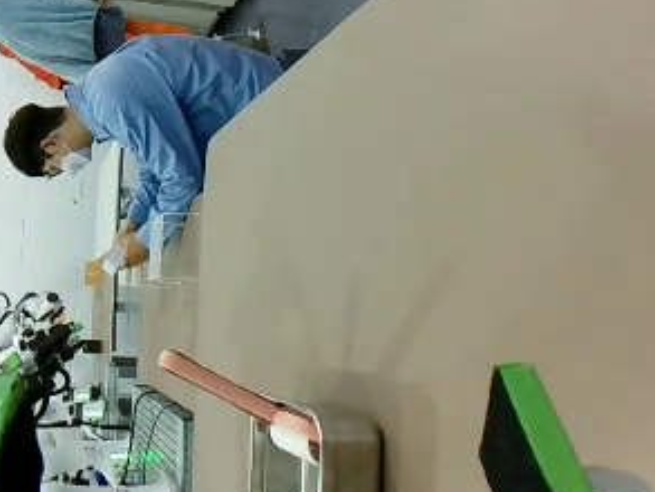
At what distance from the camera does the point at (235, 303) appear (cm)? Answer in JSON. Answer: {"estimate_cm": 103.7}
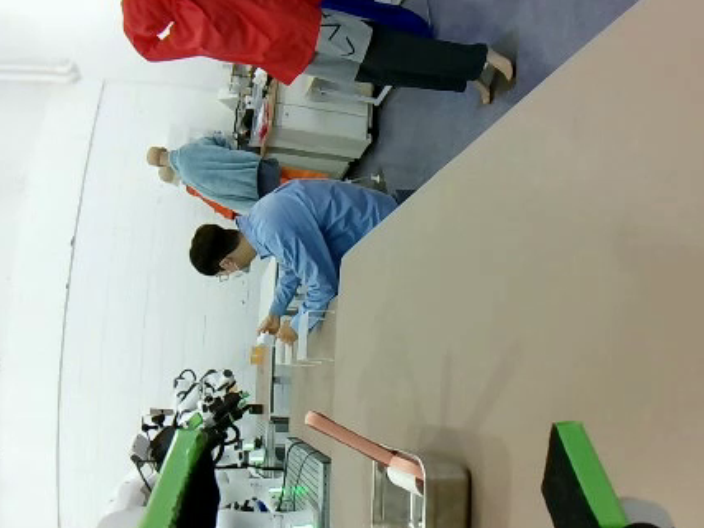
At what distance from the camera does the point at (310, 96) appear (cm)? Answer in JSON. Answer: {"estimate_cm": 399.1}
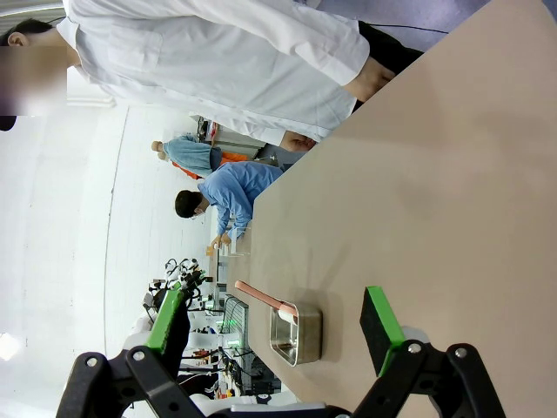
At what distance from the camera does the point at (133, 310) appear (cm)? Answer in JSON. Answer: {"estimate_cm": 365.8}
